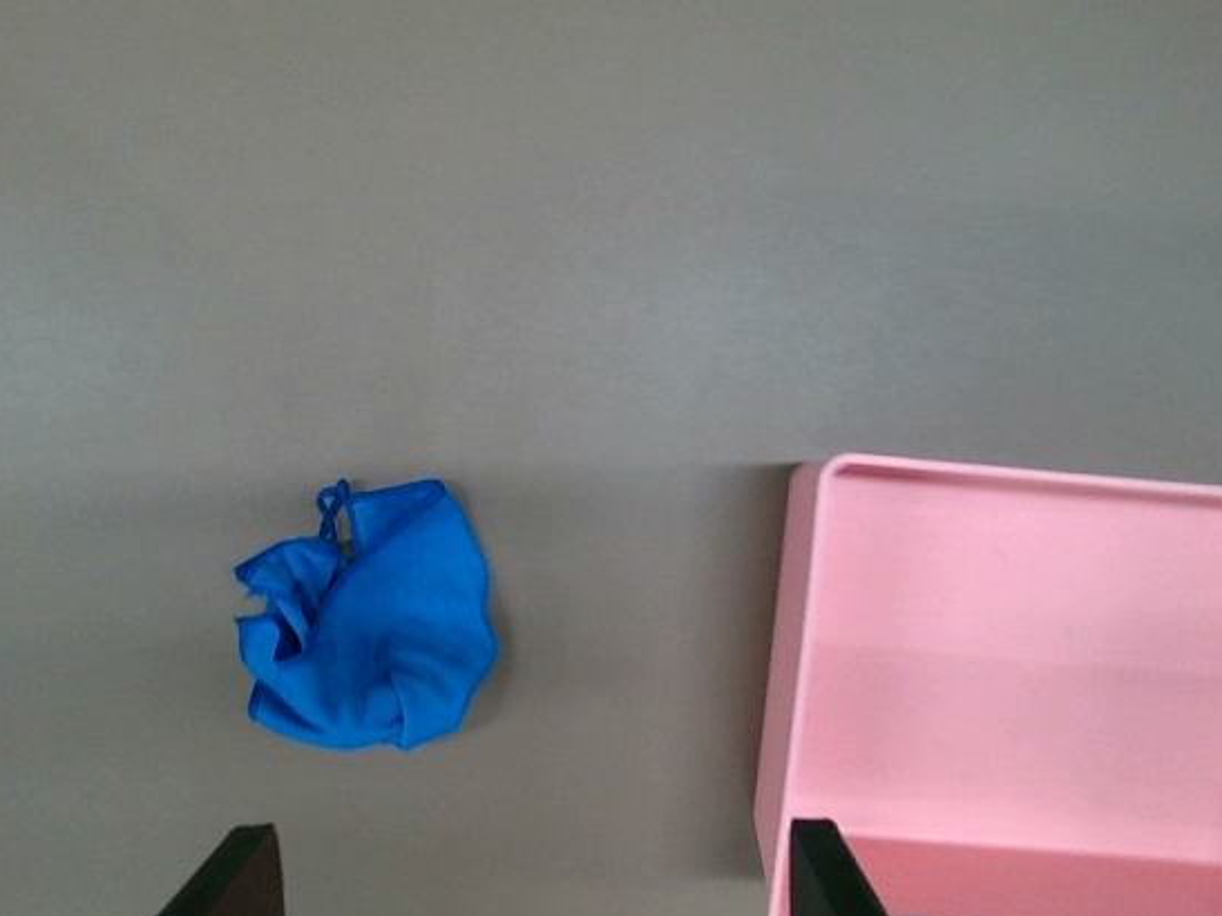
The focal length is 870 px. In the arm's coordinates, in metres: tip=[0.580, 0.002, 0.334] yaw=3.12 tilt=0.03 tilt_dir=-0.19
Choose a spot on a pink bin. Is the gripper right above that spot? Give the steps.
Pink bin: at (1037, 691)
Where the gripper would land: (585, 558)
Gap right in the picture ~ 0.265 m
Gap up in the picture ~ -0.082 m
Picture right, in the arm's axes = (cos(yaw), sin(yaw)) = (cos(3.12), sin(3.12)) = (-1.000, 0.022)
Picture up, in the arm's axes = (-sin(yaw), cos(yaw)) = (-0.022, -1.000)
Move = gap right * picture right + gap up * picture up = 0.265 * (-1.000, 0.022) + (-0.082) * (-0.022, -1.000) = (-0.263, 0.088) m
Goal = tip + move = (0.580, 0.002) + (-0.263, 0.088) = (0.317, 0.090) m
Distance to move = sqrt((-0.263)**2 + 0.088**2) = 0.277 m
Lined up (within 0.02 m)? 0.277 >= 0.02, so no
